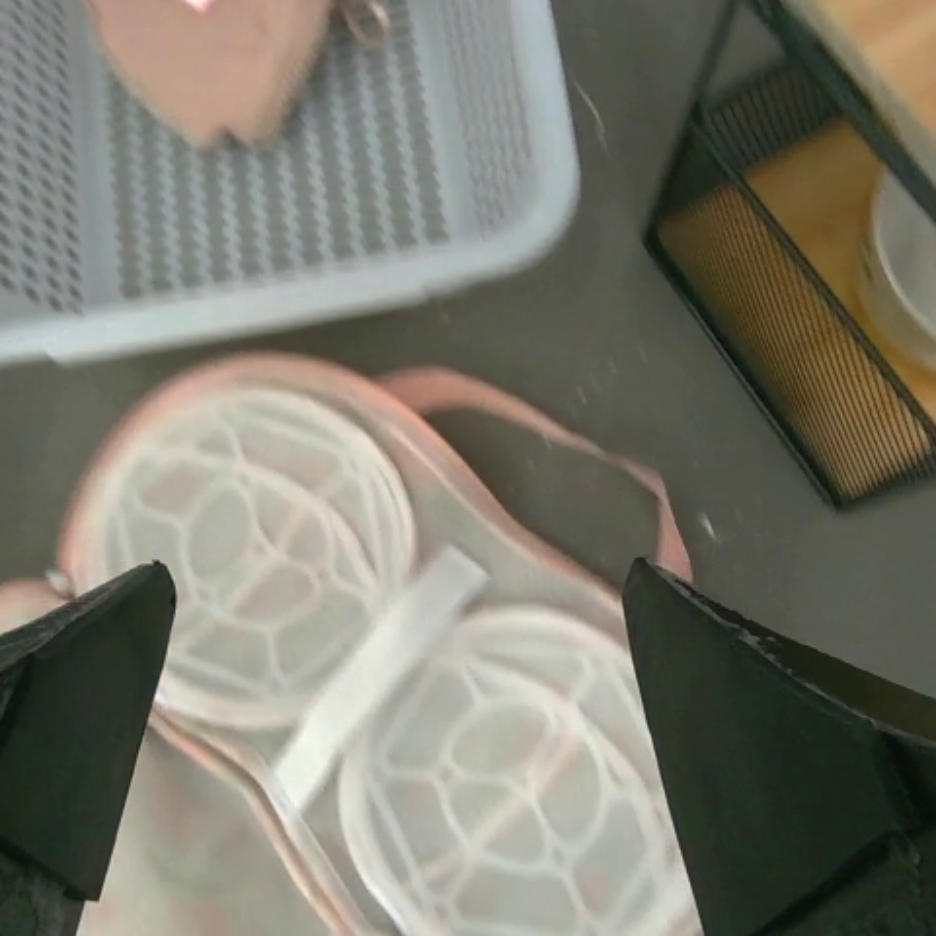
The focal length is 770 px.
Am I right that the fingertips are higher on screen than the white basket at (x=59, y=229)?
No.

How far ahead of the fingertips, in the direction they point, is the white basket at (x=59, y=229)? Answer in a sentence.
The gripper's remaining advance to be level with the white basket at (x=59, y=229) is 25.3 cm.

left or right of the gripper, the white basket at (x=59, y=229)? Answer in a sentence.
Compared with the jaws, the white basket at (x=59, y=229) is off to the left.

